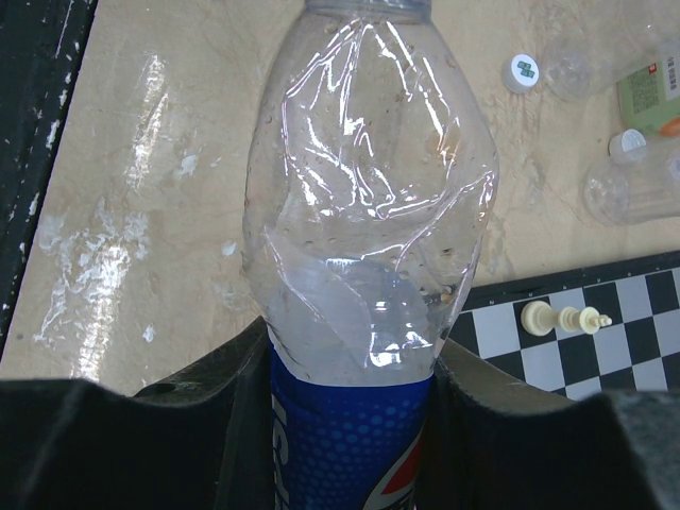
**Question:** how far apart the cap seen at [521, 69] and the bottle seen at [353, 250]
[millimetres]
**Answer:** 349 millimetres

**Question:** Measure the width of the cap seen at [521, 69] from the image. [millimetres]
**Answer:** 34 millimetres

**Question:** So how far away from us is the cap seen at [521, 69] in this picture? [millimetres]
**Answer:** 349 millimetres

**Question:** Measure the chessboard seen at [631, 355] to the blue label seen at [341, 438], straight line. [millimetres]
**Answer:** 353 millimetres

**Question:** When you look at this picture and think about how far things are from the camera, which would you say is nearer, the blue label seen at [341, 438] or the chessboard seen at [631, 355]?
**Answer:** the blue label

